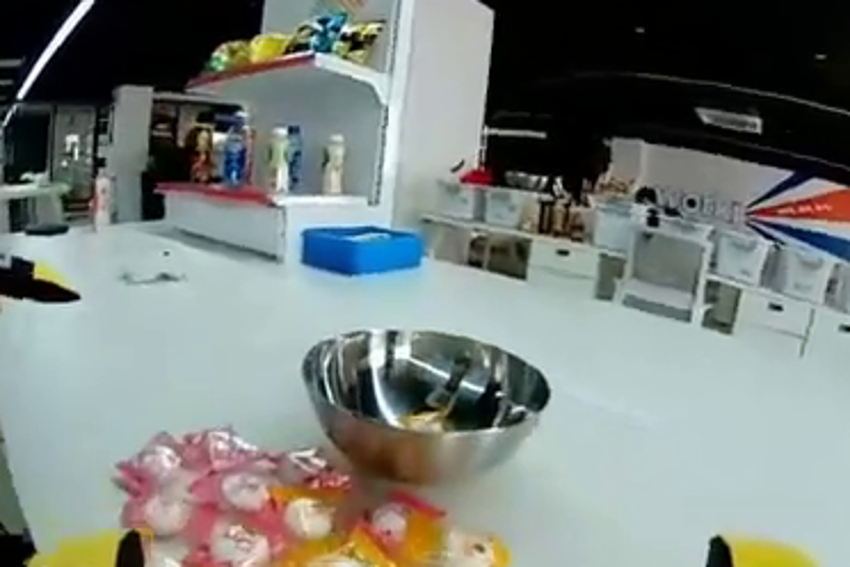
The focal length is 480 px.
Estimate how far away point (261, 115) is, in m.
1.51
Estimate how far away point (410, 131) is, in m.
2.99
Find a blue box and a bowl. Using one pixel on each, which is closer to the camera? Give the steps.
Blue box: at (359, 250), depth ≈ 108.8 cm
Bowl: at (421, 410), depth ≈ 42.5 cm
Comparison: 42.5 < 108.8
Closer: bowl
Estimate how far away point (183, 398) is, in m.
0.46
